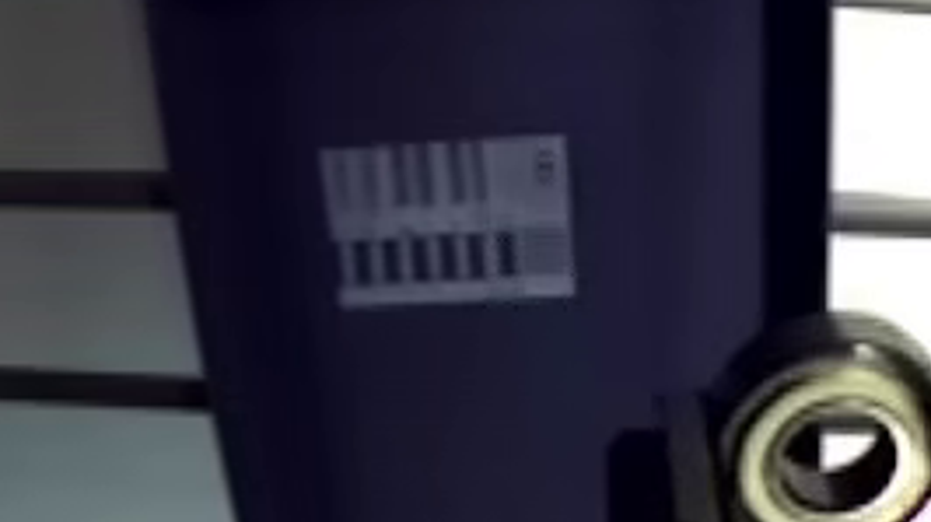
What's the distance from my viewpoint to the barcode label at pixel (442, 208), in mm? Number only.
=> 276
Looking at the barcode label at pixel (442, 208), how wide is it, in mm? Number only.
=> 35
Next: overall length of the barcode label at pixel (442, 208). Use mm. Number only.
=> 50
